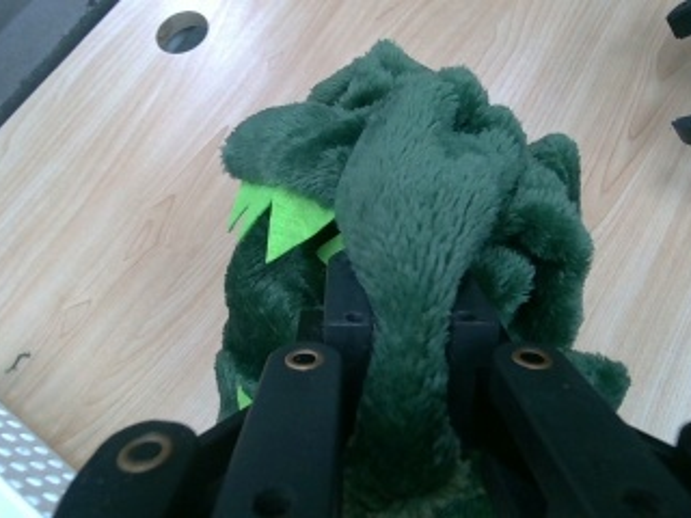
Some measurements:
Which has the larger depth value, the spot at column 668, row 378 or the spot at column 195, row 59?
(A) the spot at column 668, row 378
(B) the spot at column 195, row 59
(B)
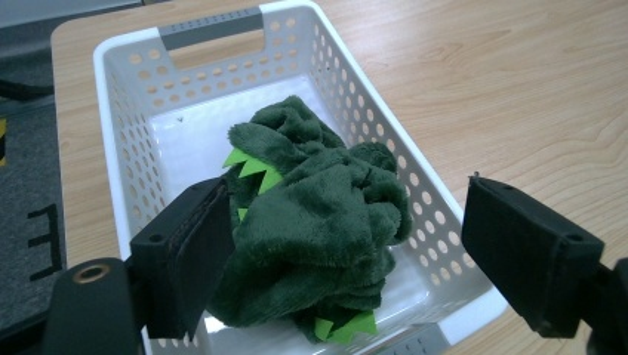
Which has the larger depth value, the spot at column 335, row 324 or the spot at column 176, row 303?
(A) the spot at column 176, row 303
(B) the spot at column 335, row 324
(B)
